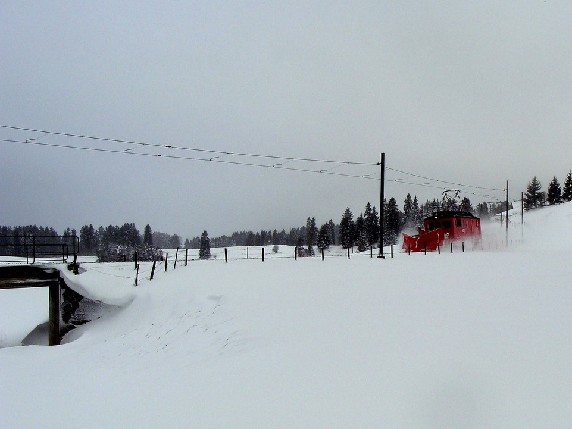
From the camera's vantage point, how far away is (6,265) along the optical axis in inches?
637

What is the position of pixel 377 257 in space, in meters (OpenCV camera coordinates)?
(6.47, 3.02, 24.80)

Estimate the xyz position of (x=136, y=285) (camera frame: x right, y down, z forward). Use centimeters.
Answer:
(-710, 340, 1685)

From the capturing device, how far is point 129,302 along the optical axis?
52.5ft

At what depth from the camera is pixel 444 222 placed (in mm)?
33736

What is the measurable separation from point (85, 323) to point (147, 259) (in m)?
57.5

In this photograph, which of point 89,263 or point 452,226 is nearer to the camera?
point 89,263

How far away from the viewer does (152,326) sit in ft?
43.7

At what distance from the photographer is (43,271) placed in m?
16.8

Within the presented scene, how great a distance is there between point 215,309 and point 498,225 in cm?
5888

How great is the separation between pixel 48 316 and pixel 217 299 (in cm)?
1133

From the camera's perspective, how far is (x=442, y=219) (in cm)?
3399

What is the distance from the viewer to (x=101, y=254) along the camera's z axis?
78464 millimetres

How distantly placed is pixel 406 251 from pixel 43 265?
2908 centimetres

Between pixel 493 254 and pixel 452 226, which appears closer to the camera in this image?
pixel 493 254

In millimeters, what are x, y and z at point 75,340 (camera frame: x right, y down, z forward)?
(-8946, 5351, 15125)

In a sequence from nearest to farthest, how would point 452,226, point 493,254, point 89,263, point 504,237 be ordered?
point 89,263 < point 493,254 < point 452,226 < point 504,237

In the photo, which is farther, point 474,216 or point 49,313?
point 474,216

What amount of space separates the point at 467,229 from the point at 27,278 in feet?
118

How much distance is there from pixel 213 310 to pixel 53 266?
983cm

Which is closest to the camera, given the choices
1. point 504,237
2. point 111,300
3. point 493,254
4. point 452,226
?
point 111,300

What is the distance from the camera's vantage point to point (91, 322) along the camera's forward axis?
16807 mm

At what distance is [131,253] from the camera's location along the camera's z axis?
2995 inches
